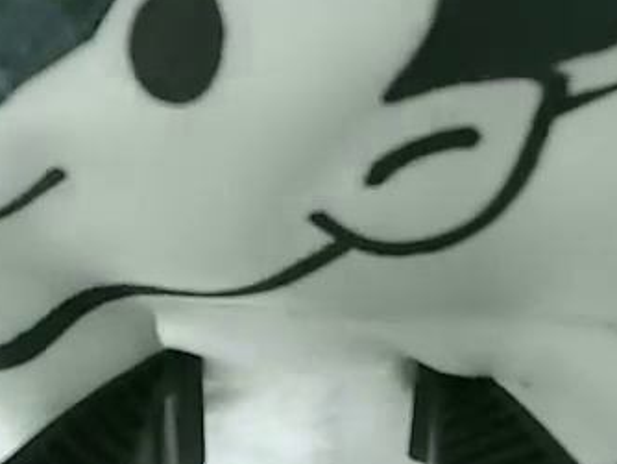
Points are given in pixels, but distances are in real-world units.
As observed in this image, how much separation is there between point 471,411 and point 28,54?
0.074 m

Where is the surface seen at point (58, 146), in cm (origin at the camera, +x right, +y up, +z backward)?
(-3.1, 1.1, -10.2)

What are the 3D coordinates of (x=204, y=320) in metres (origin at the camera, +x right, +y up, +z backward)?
(-0.015, -0.012, -0.115)

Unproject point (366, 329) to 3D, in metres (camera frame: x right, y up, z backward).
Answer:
(0.008, -0.014, -0.121)

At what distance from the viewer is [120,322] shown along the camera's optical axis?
0.371ft

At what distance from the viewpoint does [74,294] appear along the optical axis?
0.109 m

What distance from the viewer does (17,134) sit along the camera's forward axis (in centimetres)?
10.0

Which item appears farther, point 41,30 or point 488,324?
point 488,324

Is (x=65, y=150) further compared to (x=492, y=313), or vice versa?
(x=492, y=313)

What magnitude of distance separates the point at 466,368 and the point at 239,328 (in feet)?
0.118

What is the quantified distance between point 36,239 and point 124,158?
0.053 feet

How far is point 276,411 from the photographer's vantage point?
0.411 feet

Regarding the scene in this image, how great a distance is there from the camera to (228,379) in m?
0.121

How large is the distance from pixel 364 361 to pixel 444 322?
0.013 m

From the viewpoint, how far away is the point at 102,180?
4.09 inches

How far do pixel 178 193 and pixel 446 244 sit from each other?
1.44 inches

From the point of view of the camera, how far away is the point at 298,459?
0.428 ft

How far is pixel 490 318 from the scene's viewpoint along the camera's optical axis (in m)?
0.123

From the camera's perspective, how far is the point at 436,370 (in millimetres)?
129

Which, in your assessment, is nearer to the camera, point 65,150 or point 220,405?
point 65,150
